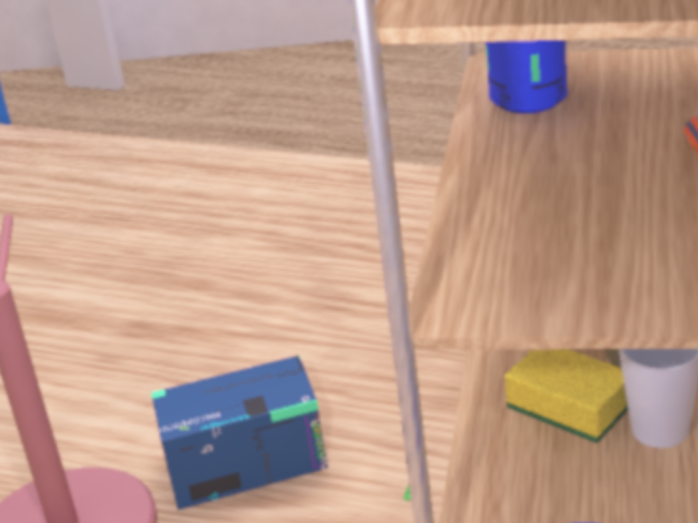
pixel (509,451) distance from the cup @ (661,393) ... 14 centimetres
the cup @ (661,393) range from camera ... 101 centimetres
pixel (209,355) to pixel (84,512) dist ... 23 centimetres
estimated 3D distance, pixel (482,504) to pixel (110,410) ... 37 centimetres
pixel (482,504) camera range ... 102 centimetres
